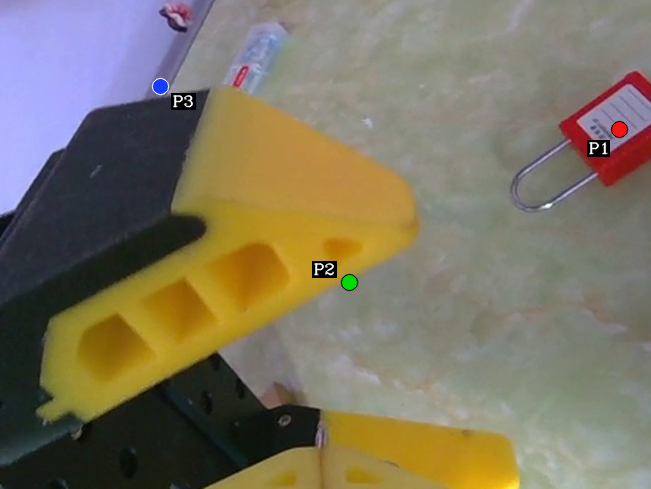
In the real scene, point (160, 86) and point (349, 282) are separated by 48 cm, point to point.
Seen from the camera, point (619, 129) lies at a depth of 29 cm.
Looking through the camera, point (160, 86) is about 74 cm away.
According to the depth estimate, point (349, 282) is 38 cm from the camera.
